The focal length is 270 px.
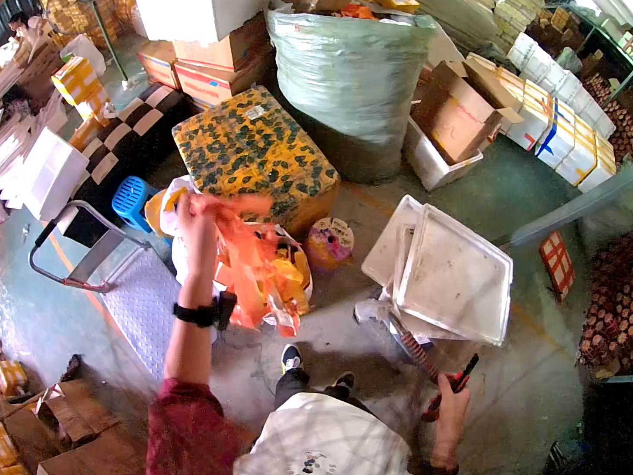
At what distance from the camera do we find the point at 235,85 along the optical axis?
1231 millimetres

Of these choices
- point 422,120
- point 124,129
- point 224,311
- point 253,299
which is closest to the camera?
point 224,311

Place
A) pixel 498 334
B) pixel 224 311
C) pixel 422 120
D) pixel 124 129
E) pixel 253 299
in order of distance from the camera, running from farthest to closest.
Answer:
pixel 422 120
pixel 124 129
pixel 498 334
pixel 253 299
pixel 224 311

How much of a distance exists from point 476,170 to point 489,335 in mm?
1476

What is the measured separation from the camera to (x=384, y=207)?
1589 millimetres

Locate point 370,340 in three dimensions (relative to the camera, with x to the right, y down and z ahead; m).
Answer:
(0.290, 0.548, 1.331)

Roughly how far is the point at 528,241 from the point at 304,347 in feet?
5.32

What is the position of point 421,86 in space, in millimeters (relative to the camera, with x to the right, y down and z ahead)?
(749, -1064, 1572)

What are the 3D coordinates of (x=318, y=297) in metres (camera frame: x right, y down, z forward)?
(0.012, 0.322, 1.429)

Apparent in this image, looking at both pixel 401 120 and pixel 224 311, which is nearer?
pixel 224 311

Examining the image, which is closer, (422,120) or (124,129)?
(124,129)

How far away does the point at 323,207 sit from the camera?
50.40 inches

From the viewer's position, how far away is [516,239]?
4.530 feet

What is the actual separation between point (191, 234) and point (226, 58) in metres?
1.21

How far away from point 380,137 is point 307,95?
469mm

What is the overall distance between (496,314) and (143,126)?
218.0 cm

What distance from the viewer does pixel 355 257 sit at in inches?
54.12

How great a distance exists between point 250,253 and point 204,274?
0.14m

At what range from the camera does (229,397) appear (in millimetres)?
1176

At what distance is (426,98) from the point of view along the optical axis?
5.154 ft

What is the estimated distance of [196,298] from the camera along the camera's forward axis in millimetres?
382

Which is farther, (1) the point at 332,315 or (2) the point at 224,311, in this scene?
(1) the point at 332,315

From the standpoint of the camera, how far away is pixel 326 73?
994 millimetres
